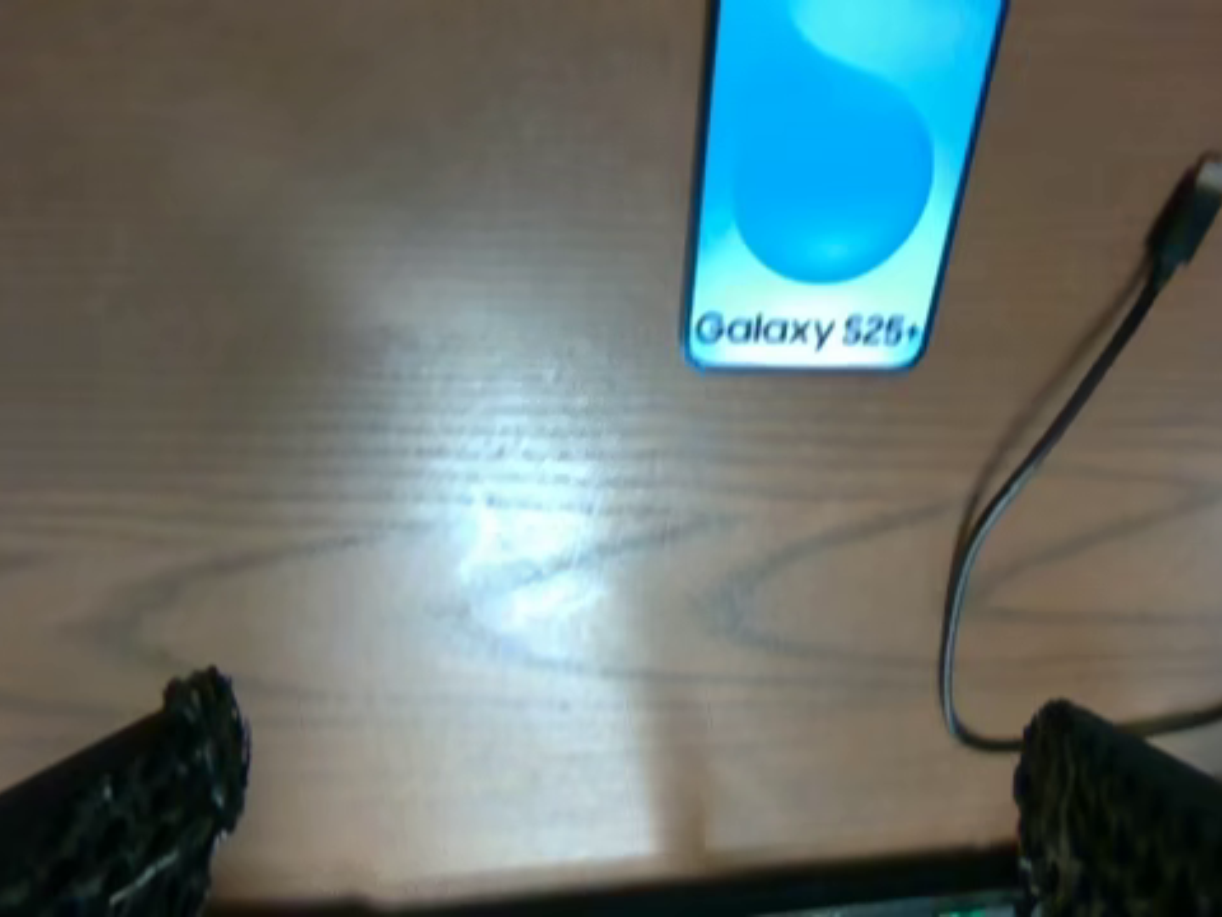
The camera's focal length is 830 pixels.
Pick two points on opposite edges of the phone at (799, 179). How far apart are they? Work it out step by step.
Actual span: about 7.4 cm
Opposite edges: (698, 170), (962, 194)
Apparent span = sqrt((962 - 698)^2 + (194 - 170)^2) = 265 px
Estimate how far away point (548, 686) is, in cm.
31.0
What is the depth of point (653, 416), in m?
0.26
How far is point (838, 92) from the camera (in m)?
0.21
